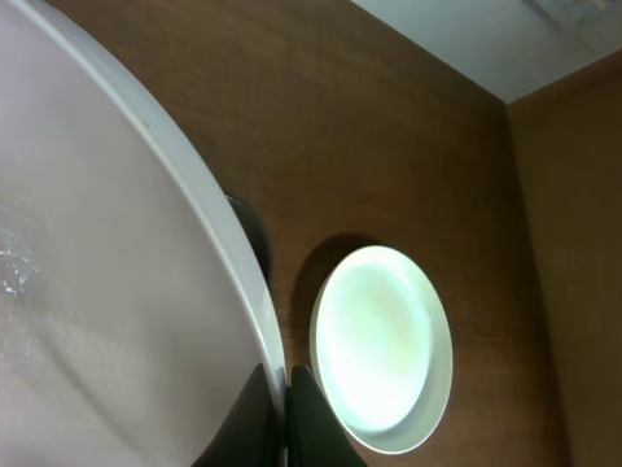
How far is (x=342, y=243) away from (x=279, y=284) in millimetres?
92

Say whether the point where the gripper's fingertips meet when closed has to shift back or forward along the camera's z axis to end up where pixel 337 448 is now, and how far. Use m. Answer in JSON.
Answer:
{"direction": "back", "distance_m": 0.035}

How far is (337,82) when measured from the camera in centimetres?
48.5

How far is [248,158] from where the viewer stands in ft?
1.219

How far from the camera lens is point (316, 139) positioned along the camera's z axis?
437 mm

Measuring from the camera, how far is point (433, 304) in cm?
46.4

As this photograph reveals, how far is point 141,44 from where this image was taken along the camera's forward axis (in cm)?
33.3

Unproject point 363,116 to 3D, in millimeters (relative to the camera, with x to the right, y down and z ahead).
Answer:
(61, -138, 499)

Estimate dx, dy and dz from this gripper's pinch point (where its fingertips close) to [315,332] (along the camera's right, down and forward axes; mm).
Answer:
(10, 47, 253)

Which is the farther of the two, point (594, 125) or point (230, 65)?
point (594, 125)

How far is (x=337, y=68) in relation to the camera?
1.618 ft

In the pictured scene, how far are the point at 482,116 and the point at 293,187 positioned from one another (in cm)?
45.2

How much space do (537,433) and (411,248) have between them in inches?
11.95

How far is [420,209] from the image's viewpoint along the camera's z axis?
521mm

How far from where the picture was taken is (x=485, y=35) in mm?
623

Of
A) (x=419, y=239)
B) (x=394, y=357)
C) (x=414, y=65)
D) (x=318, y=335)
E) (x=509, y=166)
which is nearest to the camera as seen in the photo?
(x=318, y=335)

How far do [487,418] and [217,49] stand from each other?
494 millimetres

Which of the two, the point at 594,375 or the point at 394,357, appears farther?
the point at 594,375

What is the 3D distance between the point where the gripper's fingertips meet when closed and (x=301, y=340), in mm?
268

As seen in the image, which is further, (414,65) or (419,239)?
(414,65)

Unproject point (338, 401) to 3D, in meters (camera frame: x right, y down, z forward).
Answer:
(0.023, 0.145, 0.365)

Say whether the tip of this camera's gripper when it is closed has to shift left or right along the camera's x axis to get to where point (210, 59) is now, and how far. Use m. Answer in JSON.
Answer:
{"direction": "left", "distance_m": 0.084}

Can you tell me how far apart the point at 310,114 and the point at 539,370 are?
1.560ft

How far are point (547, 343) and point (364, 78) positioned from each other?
0.464 metres

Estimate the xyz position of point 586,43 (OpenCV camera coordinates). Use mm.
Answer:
(404, -280, 643)

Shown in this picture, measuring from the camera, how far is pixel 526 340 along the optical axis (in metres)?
0.603

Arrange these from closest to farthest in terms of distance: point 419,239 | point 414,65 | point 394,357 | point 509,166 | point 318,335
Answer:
1. point 318,335
2. point 394,357
3. point 419,239
4. point 414,65
5. point 509,166
